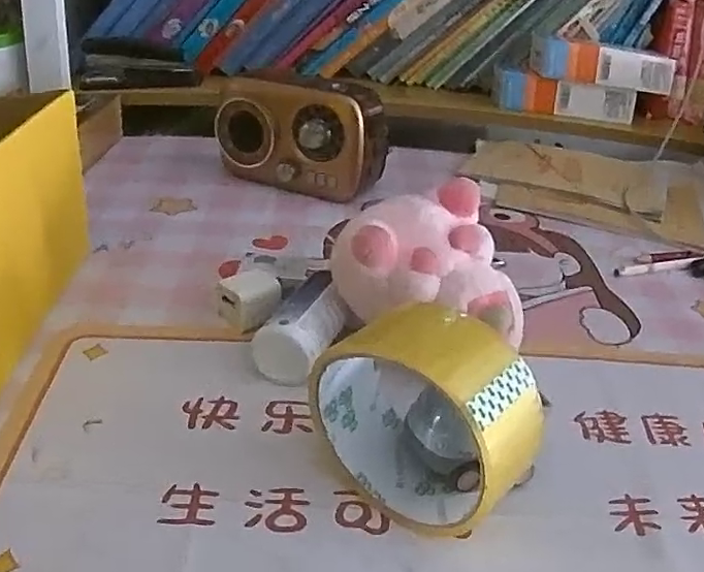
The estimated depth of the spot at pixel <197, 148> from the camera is 70.7 centimeters.
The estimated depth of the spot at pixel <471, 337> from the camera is 28.8 centimeters.
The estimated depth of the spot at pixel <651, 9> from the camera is 75.5 centimeters.
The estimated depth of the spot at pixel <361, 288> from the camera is 38.6 centimeters.
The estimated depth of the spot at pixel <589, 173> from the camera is 68.9 centimeters.
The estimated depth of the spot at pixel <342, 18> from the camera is 77.9 centimeters.
